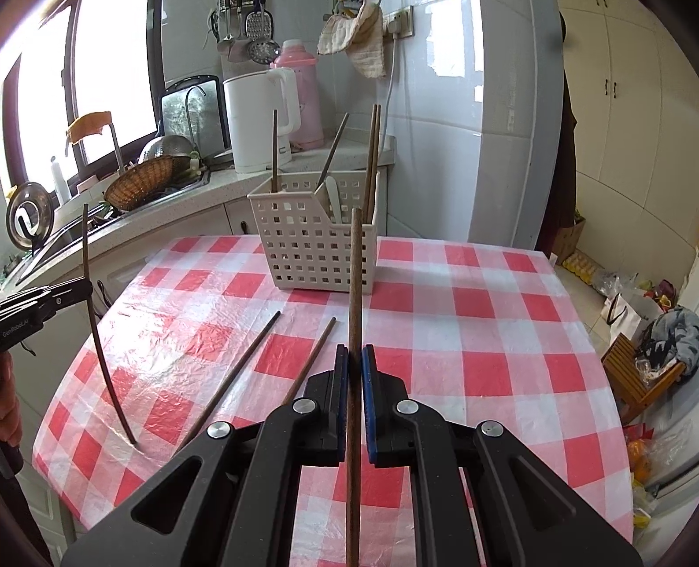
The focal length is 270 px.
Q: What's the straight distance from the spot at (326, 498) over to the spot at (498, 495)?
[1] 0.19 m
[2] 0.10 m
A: [1]
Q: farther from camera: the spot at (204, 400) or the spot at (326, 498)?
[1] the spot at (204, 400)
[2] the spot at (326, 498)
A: [1]
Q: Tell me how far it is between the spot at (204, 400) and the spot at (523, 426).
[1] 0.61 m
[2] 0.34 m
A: [2]
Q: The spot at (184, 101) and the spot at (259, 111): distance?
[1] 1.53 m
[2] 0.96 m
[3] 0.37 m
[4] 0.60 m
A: [4]
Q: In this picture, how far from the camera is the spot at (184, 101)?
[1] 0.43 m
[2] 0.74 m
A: [2]
